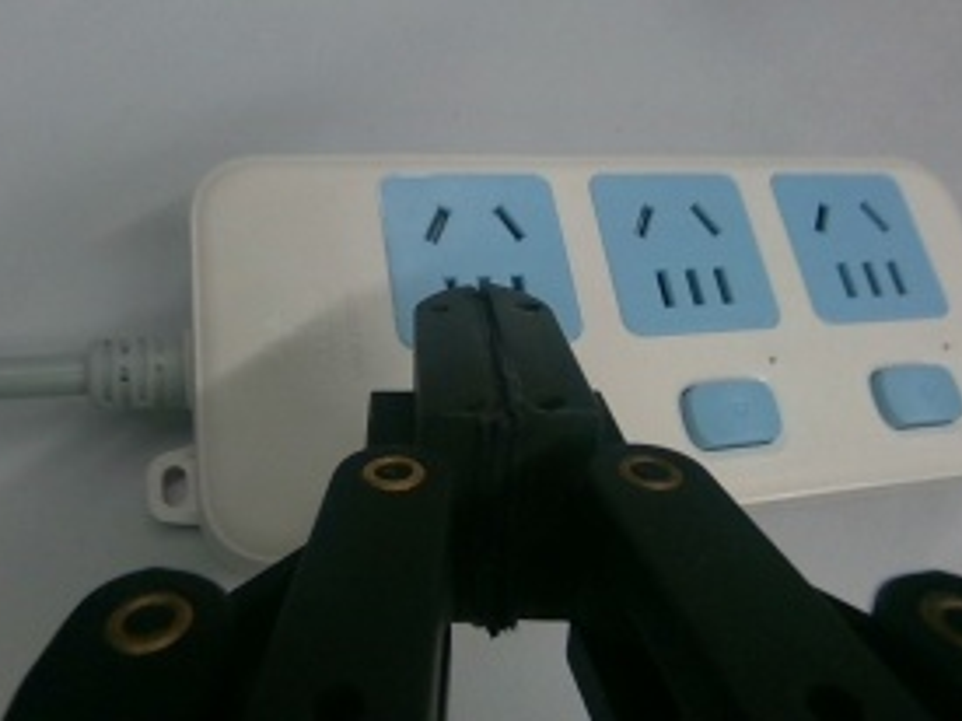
<question>Of the two sideways gaps around the power strip @ (715, 337), is the gap to the left border the larger one?
Options: no | yes</question>
<answer>yes</answer>
<question>If the camera wanted to lean toward the blue button @ (729, 411), which way would it lean, right or left?
Options: right | left</question>
<answer>right</answer>
